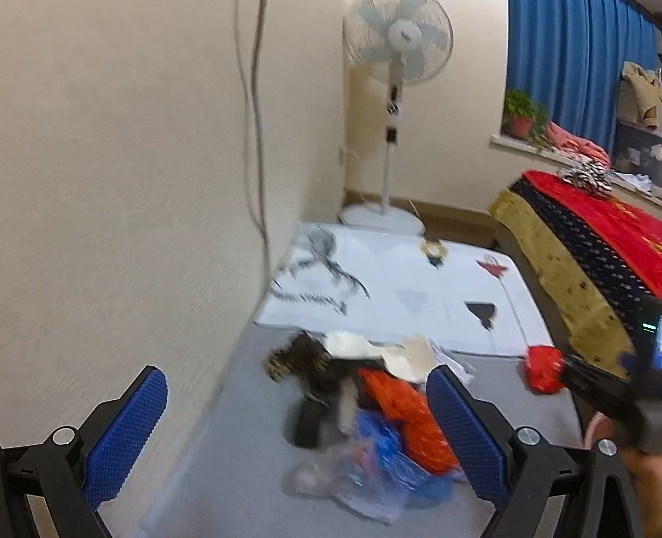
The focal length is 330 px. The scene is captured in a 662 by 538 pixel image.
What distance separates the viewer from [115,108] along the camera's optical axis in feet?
0.459

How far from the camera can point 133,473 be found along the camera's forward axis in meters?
0.181

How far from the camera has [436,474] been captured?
236mm

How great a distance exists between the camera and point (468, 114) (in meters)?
1.377

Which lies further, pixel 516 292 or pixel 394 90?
pixel 394 90

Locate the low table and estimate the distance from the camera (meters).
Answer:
(244, 529), 0.208 meters

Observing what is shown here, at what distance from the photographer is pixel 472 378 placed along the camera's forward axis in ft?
1.250

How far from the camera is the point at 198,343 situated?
29.3 cm

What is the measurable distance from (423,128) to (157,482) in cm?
162.8

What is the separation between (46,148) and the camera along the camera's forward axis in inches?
3.91

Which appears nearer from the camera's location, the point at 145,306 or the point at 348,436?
the point at 145,306

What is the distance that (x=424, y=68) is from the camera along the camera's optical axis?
1.087 m

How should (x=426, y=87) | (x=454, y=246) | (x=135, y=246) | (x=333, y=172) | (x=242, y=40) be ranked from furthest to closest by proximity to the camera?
(x=426, y=87) → (x=333, y=172) → (x=454, y=246) → (x=242, y=40) → (x=135, y=246)

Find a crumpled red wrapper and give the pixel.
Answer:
(542, 370)

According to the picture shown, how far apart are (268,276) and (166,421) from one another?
0.303m

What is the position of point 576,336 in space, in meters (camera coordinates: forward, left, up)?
(0.584, -0.574, -0.148)

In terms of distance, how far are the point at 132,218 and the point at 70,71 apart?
0.339 ft

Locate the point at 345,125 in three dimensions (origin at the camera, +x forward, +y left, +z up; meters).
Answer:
(1.387, -0.074, 0.653)

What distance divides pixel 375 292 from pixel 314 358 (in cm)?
20.7
